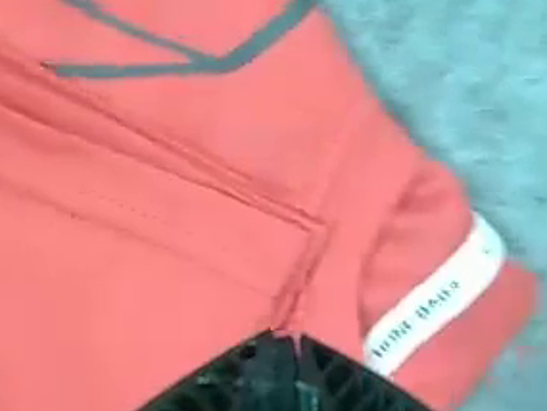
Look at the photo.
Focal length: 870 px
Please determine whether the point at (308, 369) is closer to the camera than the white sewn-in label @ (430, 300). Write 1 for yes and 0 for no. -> 1
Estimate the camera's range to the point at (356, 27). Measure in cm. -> About 20.8 cm
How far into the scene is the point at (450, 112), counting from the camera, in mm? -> About 215 mm
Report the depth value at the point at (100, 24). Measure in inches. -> About 7.9 in
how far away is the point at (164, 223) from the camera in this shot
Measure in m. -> About 0.202 m
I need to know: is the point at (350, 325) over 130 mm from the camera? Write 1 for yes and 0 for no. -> 1
